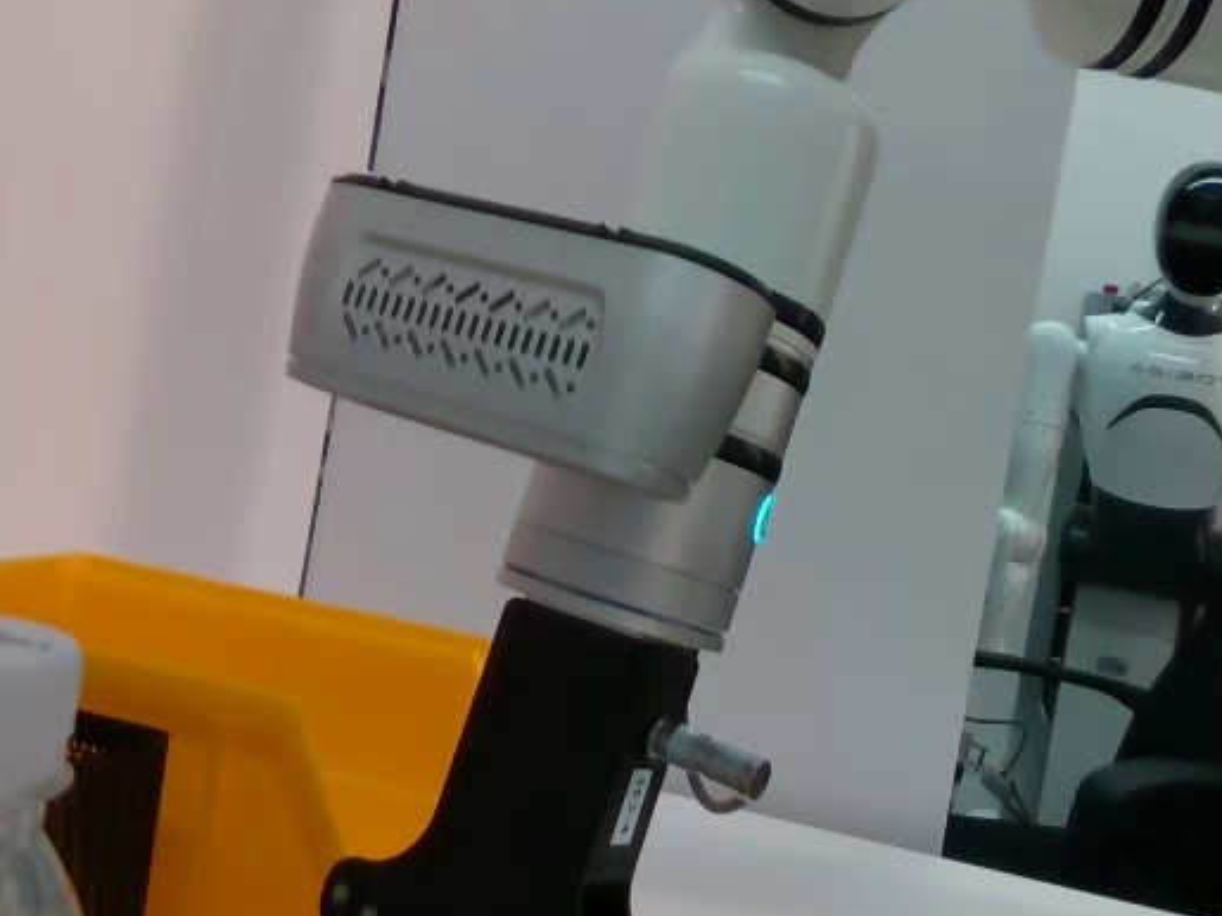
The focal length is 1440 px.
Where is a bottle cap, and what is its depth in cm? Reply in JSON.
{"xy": [36, 656], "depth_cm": 18.8}
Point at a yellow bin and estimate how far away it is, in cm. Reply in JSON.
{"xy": [347, 746], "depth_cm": 54.4}
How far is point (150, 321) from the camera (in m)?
0.704
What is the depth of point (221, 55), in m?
0.720
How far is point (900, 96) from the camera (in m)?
0.802
